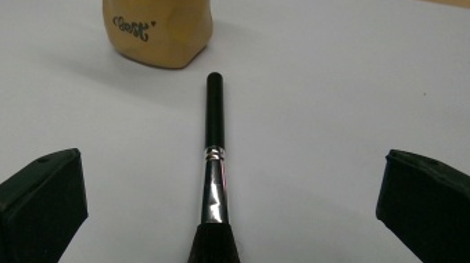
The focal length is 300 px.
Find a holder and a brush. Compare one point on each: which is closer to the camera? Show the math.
Holder: pixel (157, 26), depth ≈ 20.5 cm
Brush: pixel (212, 182), depth ≈ 15.2 cm
Depths: 15.2 < 20.5
Answer: brush
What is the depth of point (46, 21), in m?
0.29
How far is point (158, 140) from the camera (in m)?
0.18
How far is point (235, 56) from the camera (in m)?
0.25
